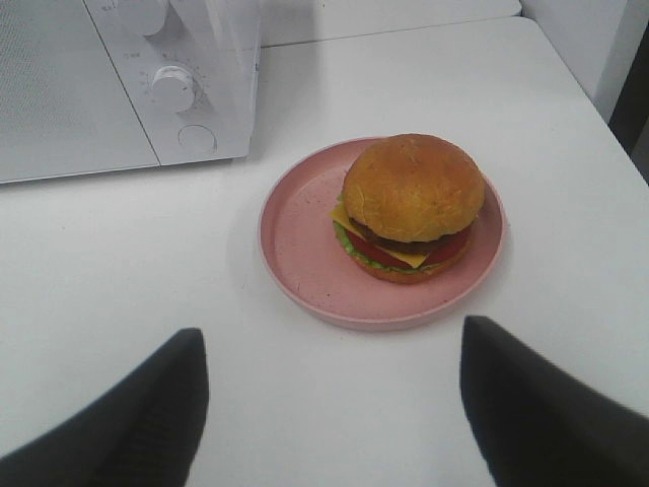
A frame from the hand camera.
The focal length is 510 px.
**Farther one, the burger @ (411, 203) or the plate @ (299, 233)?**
The plate

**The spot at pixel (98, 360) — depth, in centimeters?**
About 40.4 cm

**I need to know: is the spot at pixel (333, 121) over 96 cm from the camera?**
No

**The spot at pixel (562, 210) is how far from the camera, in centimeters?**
About 45.6 cm

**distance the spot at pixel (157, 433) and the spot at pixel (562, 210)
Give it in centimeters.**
About 44.2 cm

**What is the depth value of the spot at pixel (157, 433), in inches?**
About 3.5 in

